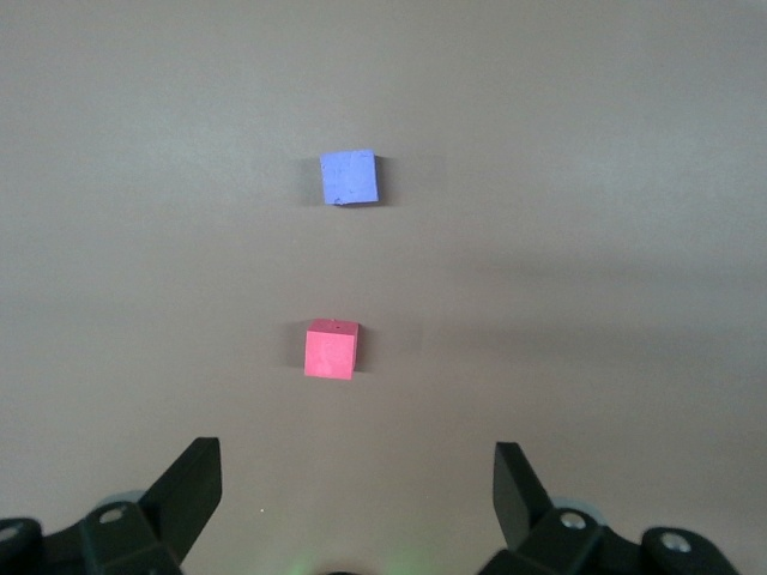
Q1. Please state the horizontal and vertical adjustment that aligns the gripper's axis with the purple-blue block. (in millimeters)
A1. Left 36 mm / up 170 mm.

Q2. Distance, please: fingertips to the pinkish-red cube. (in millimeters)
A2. Approximately 417 mm.

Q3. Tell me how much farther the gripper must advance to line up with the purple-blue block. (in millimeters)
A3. Approximately 389 mm.

